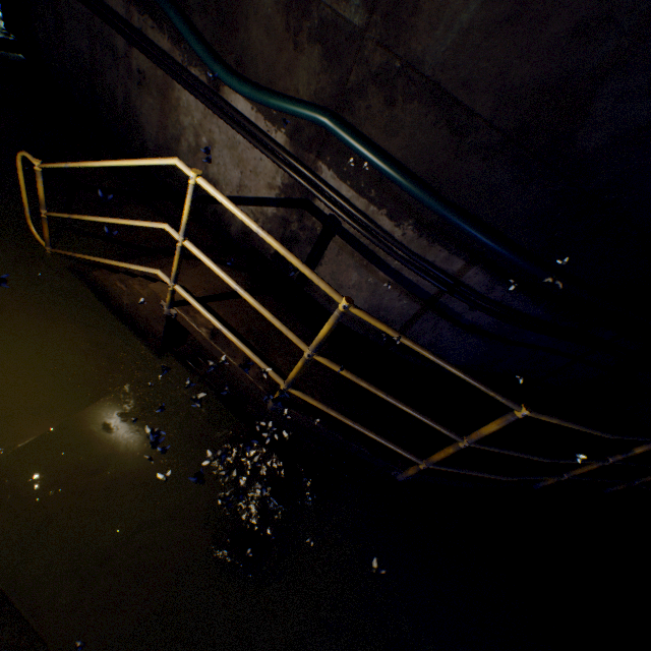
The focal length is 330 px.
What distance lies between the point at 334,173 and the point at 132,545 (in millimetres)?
3505

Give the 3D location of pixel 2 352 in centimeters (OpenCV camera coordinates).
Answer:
(-288, 24, 291)

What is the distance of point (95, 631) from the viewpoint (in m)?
2.14

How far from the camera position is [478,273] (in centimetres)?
298

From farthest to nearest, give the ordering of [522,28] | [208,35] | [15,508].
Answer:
1. [208,35]
2. [15,508]
3. [522,28]

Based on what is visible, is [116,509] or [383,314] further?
[383,314]

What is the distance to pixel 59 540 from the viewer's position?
7.65 ft

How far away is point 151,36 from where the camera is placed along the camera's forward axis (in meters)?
3.37

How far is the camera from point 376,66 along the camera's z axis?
242 centimetres

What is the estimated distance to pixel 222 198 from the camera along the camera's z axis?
2.00 meters

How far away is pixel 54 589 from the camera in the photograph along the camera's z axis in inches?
85.7

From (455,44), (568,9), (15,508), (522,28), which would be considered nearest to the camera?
(568,9)

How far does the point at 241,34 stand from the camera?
2.87 metres

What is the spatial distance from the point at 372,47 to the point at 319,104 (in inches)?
23.4

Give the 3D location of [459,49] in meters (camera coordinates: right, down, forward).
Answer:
(0.86, -1.77, 2.08)

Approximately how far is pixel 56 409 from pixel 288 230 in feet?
8.93

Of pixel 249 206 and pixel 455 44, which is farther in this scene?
pixel 249 206

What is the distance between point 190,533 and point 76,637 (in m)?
0.82

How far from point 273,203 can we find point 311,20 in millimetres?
1519

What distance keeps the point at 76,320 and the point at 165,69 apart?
9.03ft

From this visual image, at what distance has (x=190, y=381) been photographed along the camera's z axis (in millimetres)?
1243

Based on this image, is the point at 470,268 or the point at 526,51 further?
the point at 470,268

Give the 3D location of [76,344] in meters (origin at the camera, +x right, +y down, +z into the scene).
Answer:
(-2.48, 0.19, 3.24)
